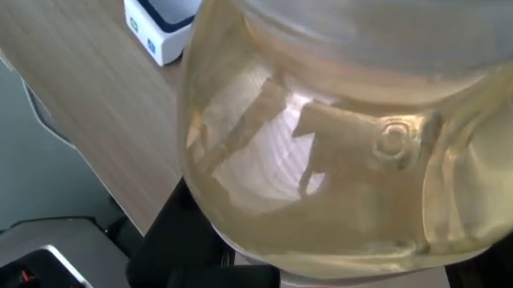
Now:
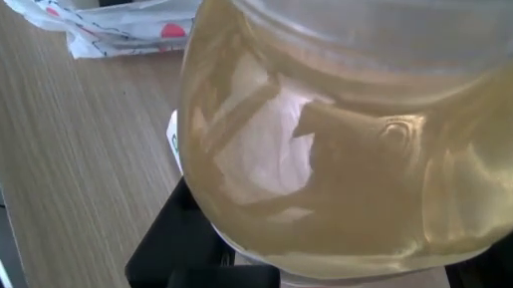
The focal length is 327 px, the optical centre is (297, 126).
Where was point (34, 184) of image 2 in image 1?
[39, 66]
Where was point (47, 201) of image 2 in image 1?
[52, 75]
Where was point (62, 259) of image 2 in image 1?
[73, 106]
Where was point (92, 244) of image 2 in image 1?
[91, 96]
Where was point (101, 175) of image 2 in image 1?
[85, 56]
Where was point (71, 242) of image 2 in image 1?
[76, 97]
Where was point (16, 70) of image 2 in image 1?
out of view
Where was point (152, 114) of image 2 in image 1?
[111, 13]
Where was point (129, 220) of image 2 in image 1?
[114, 81]
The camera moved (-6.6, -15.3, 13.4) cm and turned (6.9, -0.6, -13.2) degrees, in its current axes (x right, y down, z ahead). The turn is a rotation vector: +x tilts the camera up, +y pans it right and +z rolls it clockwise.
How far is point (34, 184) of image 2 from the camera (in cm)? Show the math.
In image 1: (39, 66)
Lens distortion: small
Without the rotation = (39, 66) rotated by (-6.9, 0.6, 13.2) degrees = (66, 51)
Shift in y = 51 - 184 = -133 px
Pixels from centre = 51 - 126 = -75 px
Depth = (focal length * move down - pixels from centre * move ahead) / shift = (327 * (-15.3) - (-75) * 13.4) / (-133) = (-5003.1 - (-1005)) / (-133) = -3998.1 / (-133) = 30.1 cm
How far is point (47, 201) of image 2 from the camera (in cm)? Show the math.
In image 1: (52, 75)
Lens distortion: small
Without the rotation = (52, 75) rotated by (-6.9, 0.6, 13.2) degrees = (75, 62)
Shift in y = 62 - 201 = -139 px
Pixels from centre = 62 - 126 = -64 px
Depth = (focal length * move down - pixels from centre * move ahead) / shift = (327 * (-15.3) - (-64) * 13.4) / (-139) = (-5003.1 - (-857.6)) / (-139) = -4145.5 / (-139) = 29.8 cm
